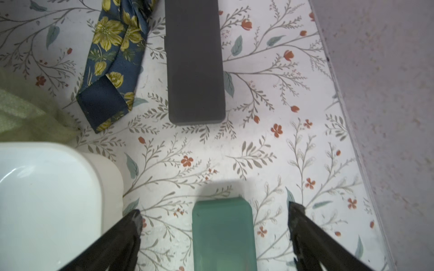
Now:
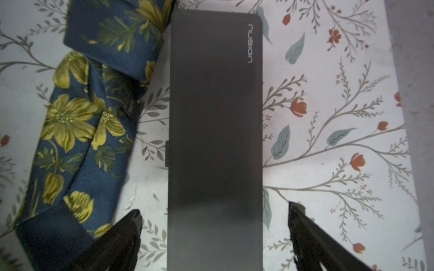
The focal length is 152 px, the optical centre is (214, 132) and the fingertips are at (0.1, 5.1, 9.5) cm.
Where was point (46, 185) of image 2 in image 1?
[96, 67]
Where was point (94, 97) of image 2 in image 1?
[123, 13]
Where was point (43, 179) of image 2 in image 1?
[94, 66]
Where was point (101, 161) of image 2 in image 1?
[127, 56]
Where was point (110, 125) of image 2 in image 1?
[131, 37]
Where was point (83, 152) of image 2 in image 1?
[116, 51]
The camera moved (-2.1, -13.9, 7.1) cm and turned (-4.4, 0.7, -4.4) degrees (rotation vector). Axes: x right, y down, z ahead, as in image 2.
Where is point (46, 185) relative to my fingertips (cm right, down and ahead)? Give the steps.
Same point in image 1: (96, 67)
Lens distortion: small
Without the rotation = (96, 67) rotated by (4.4, -0.7, 4.4) degrees = (94, 42)
Disparity in y = 42 − 185 = -143 px
Pixels from centre = 42 − 132 = -90 px
Depth = (focal length × move down − pixels from centre × move ahead) ÷ disparity = (152 × (-13.9) − (-90) × 7.1) ÷ (-143) = (-2112.8 − (-639)) ÷ (-143) = -1473.8 ÷ (-143) = 10.3 cm
Right of the camera ≈ -11.5 cm
Down from the camera ≈ 3.4 cm
Offset = (right, down, depth) − fingertips = (-11.5, 3.4, 10.3) − (0.1, 5.1, 9.5) = (-11.6, -1.7, 0.8) cm
Is that point where the fingertips would close? no
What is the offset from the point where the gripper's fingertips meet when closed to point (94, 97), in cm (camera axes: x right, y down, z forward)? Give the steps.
Same point in image 1: (123, 13)
Lens distortion: small, but non-square pixels can throw off triangulation
Depth by eye ≈ 10.4 cm
Right of the camera = (x − centre x) × depth ÷ focal length = (94 − 214) × 10.4 ÷ 152 = -8.2 cm
Down from the camera = (y − centre y) × depth ÷ focal length = (97 − 132) × 10.4 ÷ 152 = -2.4 cm
Offset = (right, down, depth) − fingertips = (-8.2, -2.4, 10.4) − (0.1, 5.1, 9.5) = (-8.3, -7.5, 0.9) cm
Is that point where the fingertips would close? no
